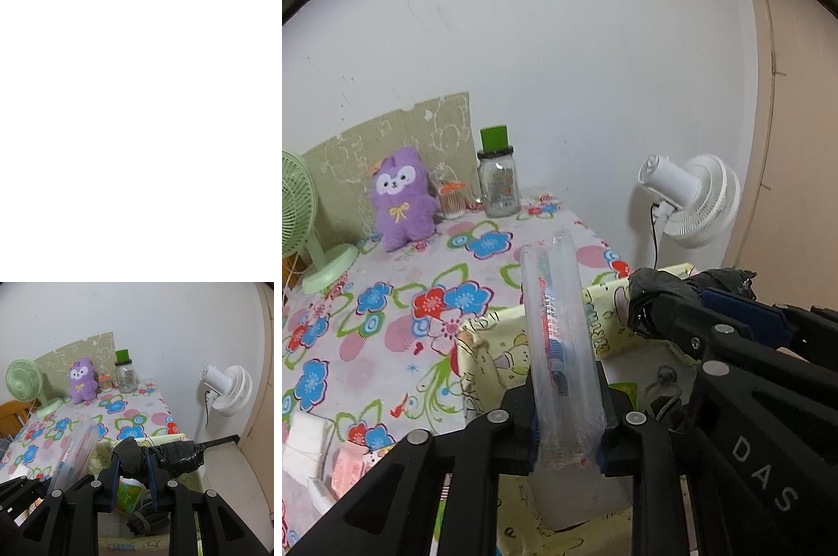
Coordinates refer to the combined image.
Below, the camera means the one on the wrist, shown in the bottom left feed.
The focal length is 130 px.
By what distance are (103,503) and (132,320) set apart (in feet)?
2.174

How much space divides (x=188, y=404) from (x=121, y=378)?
1.559 ft

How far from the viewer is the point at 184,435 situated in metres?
0.188

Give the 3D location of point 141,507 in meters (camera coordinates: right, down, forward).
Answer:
(0.007, 0.129, 0.159)

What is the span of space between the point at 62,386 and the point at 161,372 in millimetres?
553

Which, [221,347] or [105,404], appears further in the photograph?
[221,347]

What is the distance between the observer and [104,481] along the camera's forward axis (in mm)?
79

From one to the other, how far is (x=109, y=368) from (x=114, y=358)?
0.060 m

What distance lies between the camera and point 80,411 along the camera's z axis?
0.491 metres

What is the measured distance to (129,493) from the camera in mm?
183

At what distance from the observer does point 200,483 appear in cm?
12.3

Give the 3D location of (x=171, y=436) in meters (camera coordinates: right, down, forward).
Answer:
(0.053, 0.026, 0.192)

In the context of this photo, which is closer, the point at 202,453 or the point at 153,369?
the point at 202,453

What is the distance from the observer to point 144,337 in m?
0.537

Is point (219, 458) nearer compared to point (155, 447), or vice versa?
point (155, 447)

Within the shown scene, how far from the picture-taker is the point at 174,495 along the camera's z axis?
0.066 m

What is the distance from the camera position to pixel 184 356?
598 mm
